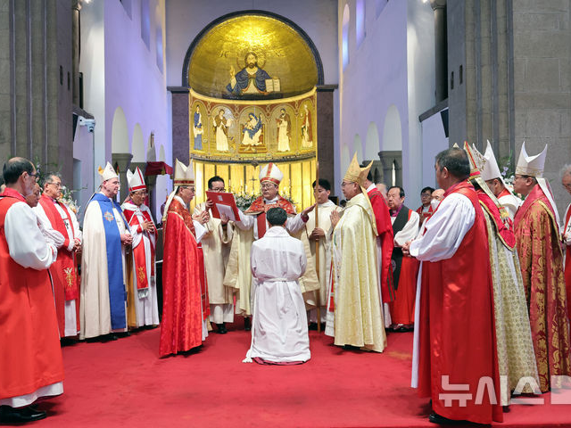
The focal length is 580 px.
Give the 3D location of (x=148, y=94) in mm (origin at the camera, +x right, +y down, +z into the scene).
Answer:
(-3585, -3118, 15231)

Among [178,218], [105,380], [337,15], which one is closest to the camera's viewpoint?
[105,380]

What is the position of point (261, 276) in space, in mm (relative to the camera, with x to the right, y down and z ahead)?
(-214, 569, 5290)

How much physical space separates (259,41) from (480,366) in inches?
695

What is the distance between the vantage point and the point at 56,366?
147 inches

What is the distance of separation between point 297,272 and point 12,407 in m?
2.58

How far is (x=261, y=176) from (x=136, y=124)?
8.05m

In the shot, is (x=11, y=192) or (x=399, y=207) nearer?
(x=11, y=192)

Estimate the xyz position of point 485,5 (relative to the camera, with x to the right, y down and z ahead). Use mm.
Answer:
(2538, -2642, 7470)

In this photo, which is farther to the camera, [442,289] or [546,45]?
[546,45]

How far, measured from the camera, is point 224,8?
18.4m

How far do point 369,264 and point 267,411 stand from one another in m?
2.16

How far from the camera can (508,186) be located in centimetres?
607

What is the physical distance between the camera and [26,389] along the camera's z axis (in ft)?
11.7

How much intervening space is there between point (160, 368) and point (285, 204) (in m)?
2.33

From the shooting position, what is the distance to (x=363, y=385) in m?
4.48

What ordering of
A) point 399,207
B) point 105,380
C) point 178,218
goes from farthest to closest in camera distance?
point 399,207 → point 178,218 → point 105,380

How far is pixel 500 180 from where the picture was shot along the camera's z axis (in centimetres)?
512

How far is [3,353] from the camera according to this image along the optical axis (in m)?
3.56

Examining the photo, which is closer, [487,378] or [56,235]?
[487,378]

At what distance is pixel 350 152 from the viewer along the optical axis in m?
17.2

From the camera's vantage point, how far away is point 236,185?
65.8ft

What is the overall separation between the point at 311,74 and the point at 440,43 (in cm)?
918
